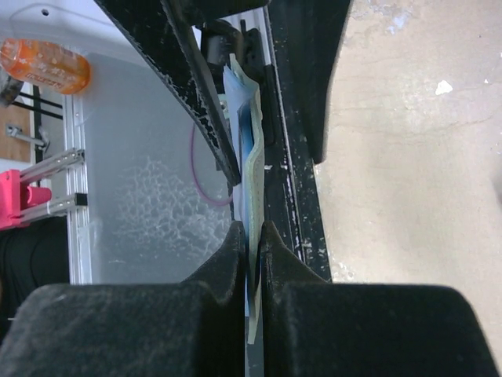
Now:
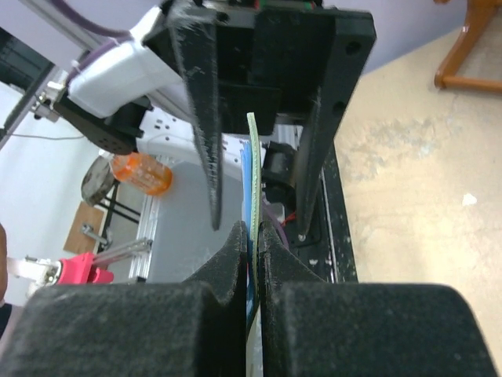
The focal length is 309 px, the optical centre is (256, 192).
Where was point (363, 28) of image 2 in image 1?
moved
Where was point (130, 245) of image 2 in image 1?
[59, 158]
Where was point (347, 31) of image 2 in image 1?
moved
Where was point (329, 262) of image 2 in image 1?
[285, 167]
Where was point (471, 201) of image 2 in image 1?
[445, 90]
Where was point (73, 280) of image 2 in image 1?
[3, 202]
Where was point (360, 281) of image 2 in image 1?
[318, 186]
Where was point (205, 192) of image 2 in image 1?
[137, 86]
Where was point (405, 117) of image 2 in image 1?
out of view
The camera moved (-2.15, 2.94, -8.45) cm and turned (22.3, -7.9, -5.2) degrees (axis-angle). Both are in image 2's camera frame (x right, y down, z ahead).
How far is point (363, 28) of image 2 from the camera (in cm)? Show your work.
In image 1: it moved, so can't triangulate
Estimated depth ≈ 14.9 cm
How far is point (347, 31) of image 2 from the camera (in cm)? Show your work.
In image 1: it moved, so can't triangulate
Estimated depth ≈ 14.8 cm
